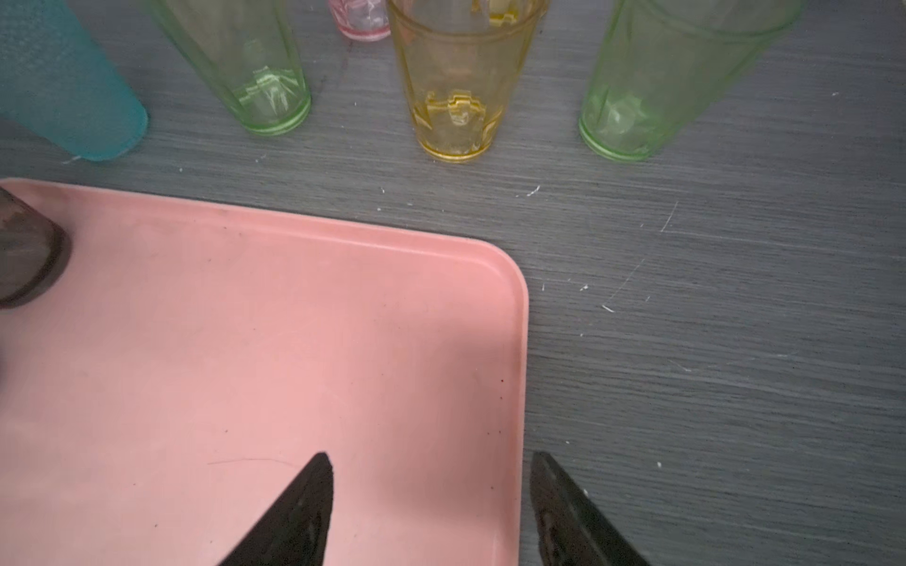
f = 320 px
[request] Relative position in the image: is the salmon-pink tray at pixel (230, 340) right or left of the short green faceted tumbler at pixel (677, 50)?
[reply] Left.
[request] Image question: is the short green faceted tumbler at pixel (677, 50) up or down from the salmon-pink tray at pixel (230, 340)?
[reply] Up.
